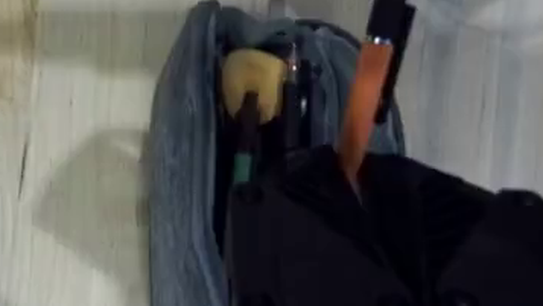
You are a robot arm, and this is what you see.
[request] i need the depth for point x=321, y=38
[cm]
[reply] 28.5 centimetres
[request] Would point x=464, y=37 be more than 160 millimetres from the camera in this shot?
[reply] yes
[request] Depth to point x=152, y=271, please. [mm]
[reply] 310 millimetres
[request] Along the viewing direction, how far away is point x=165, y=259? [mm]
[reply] 292 millimetres
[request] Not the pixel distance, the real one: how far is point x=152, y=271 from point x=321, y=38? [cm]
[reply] 15.7 centimetres
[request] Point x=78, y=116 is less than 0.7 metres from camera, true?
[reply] yes
